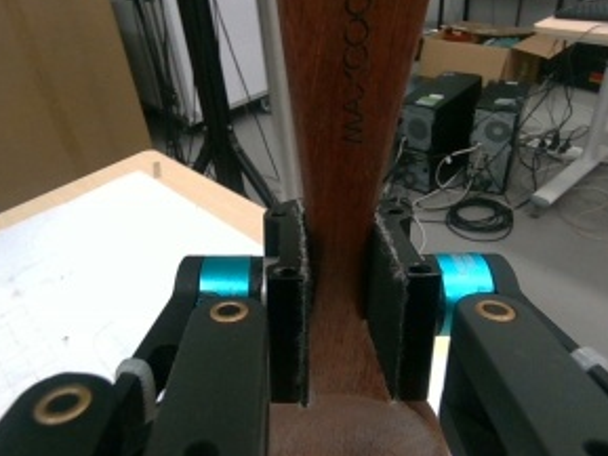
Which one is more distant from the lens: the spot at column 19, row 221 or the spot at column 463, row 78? The spot at column 463, row 78.
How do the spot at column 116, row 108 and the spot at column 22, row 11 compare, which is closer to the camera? The spot at column 22, row 11.
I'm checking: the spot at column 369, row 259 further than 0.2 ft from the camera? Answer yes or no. Yes.
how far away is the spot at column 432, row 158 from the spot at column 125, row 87 Approximately 4.5 ft.
